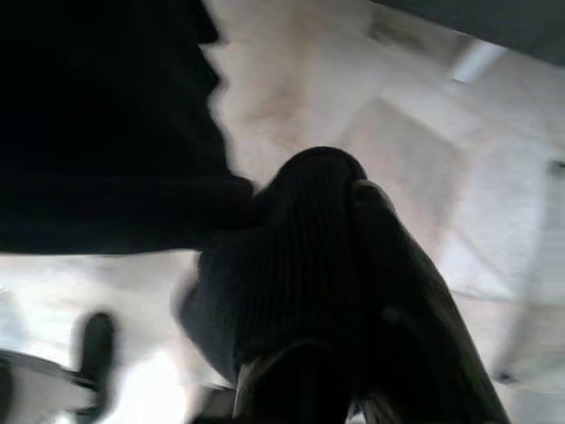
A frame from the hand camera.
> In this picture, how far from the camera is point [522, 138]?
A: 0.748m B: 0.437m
A: 0.748m
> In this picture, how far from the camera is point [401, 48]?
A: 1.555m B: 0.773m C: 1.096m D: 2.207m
B: 0.773m
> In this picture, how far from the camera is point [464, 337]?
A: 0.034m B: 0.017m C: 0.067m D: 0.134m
C: 0.067m
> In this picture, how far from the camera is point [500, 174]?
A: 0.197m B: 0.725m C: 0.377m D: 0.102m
B: 0.725m
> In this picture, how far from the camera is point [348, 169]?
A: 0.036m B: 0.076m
B: 0.076m
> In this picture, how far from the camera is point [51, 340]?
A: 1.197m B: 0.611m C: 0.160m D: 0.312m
B: 0.611m
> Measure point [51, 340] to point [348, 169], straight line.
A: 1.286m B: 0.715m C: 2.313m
B: 0.715m
